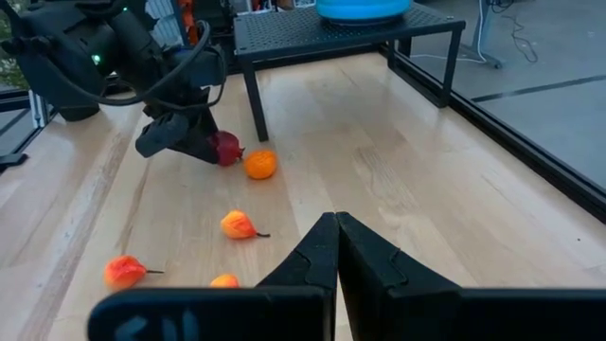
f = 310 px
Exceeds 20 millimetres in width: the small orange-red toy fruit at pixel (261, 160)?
Yes
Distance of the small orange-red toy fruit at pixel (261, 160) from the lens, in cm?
About 39.6 centimetres
